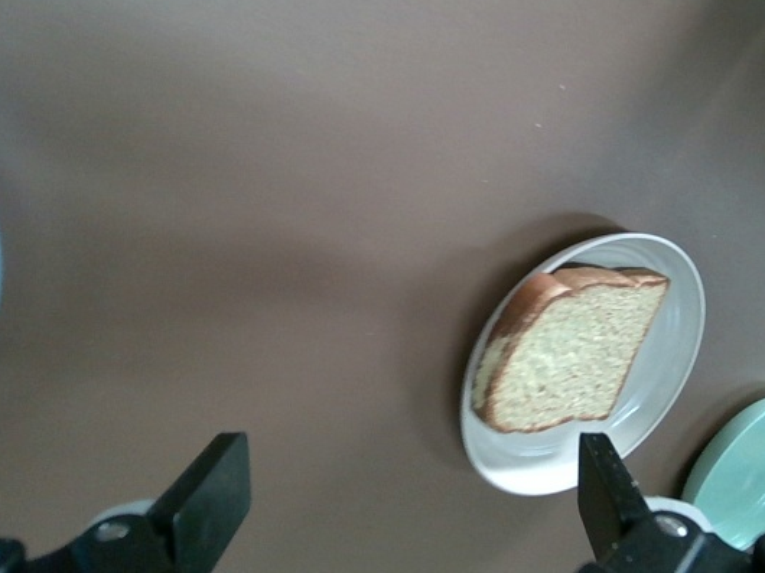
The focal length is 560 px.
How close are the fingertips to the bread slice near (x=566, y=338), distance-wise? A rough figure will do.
That's about 7 in.
